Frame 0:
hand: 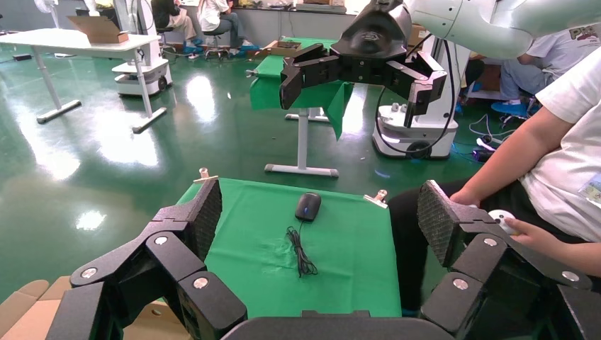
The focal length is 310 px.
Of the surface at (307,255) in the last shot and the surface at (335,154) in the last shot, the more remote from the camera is the surface at (335,154) in the last shot.
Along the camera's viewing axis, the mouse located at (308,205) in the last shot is 0.8 m out.
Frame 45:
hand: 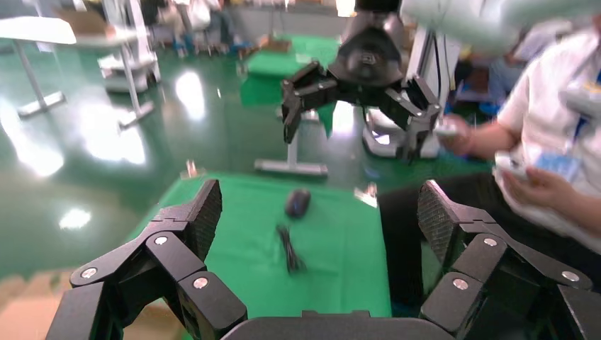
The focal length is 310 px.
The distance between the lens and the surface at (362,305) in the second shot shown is 0.6 m.
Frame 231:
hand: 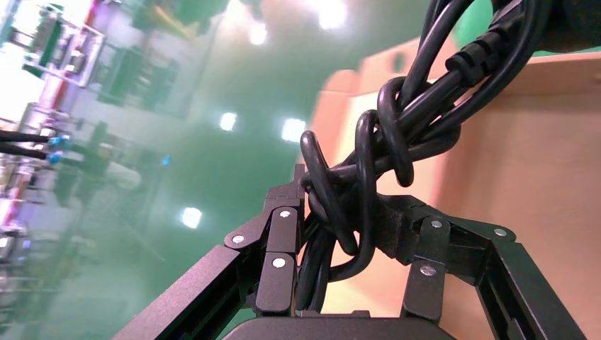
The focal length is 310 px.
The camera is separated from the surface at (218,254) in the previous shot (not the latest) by 0.7 m.
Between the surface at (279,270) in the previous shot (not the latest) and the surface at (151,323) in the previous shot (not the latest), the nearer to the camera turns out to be the surface at (151,323) in the previous shot (not the latest).
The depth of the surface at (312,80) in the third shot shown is 0.5 m.
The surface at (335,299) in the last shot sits 0.3 m from the camera.
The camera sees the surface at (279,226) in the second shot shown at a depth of 0.7 m.
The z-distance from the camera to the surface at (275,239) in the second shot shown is 0.7 m.
